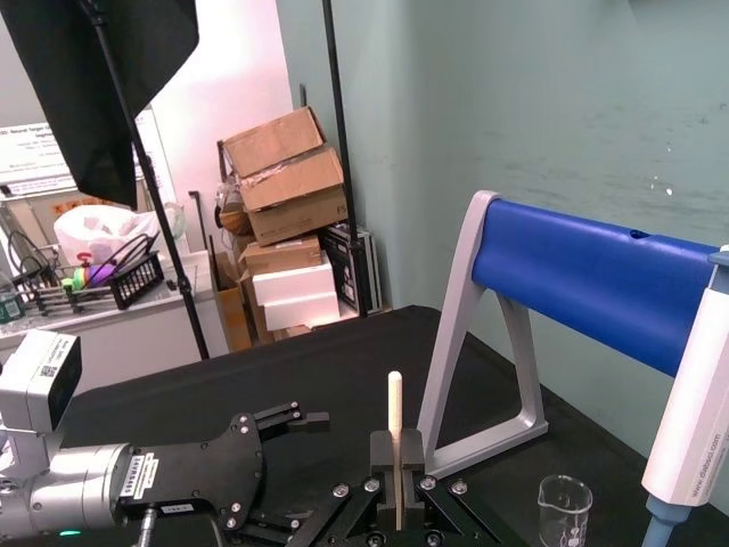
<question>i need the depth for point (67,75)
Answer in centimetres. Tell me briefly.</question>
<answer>The range from the camera to point (67,75) is 88.2 centimetres.</answer>
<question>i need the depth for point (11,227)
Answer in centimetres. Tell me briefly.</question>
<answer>The range from the camera to point (11,227) is 146.4 centimetres.</answer>
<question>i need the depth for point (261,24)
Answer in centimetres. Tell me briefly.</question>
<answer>The range from the camera to point (261,24) is 229.4 centimetres.</answer>
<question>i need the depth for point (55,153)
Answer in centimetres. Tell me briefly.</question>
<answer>The range from the camera to point (55,153) is 227.1 centimetres.</answer>
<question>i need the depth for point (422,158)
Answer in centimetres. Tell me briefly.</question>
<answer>The range from the camera to point (422,158) is 127.1 centimetres.</answer>
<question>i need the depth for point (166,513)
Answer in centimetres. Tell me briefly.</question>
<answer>The range from the camera to point (166,513) is 31.5 centimetres.</answer>
